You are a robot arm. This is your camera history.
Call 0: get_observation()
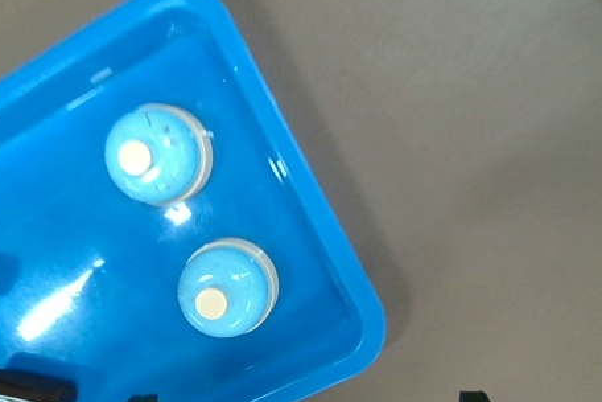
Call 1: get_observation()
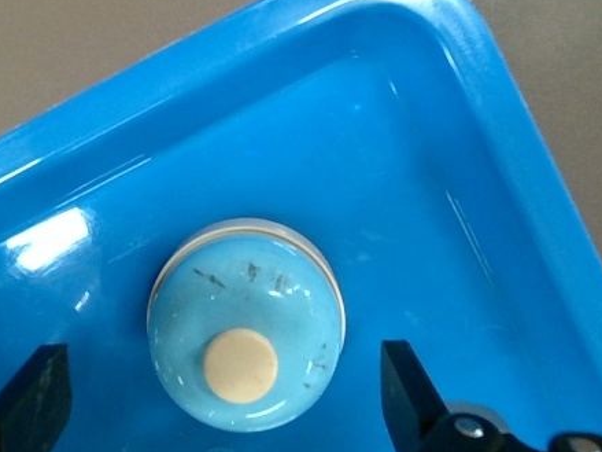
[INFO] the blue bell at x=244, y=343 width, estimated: 5.9 cm
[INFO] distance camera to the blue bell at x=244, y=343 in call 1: 14.5 cm
